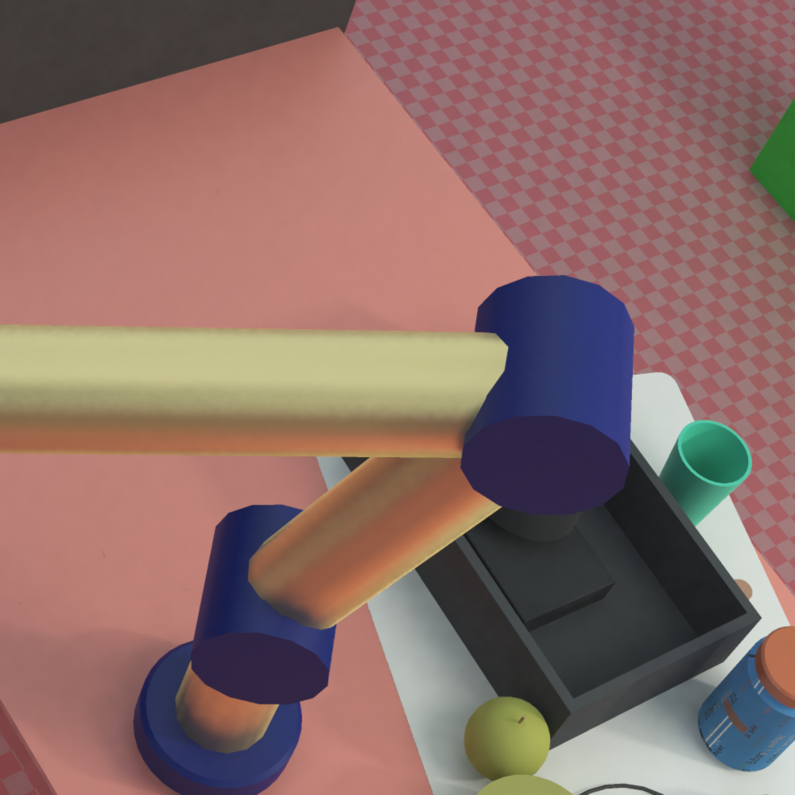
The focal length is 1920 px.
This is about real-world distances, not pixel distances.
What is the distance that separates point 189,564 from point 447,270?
413 millimetres

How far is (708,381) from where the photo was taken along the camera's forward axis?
2756 mm

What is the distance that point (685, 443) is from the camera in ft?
5.33

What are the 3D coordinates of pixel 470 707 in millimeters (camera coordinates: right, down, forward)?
(57, 242, 1500)

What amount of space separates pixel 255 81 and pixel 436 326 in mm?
315

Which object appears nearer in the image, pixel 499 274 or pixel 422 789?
pixel 422 789

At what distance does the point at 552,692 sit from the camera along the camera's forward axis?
1.45 meters

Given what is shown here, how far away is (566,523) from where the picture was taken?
1542 mm

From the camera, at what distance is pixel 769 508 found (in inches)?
104.31

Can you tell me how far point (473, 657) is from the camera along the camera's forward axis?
5.008 ft

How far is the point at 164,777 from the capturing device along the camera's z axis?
1.38 metres

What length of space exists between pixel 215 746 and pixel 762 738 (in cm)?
42.7

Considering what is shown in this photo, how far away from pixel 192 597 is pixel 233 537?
0.757ft

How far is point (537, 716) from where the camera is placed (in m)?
1.45

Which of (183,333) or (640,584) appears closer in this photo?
(183,333)

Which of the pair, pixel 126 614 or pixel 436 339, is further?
pixel 126 614

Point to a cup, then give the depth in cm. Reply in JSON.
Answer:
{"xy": [708, 460], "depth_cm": 164.3}

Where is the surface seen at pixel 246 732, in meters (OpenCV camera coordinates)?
(-0.107, 0.237, 1.361)
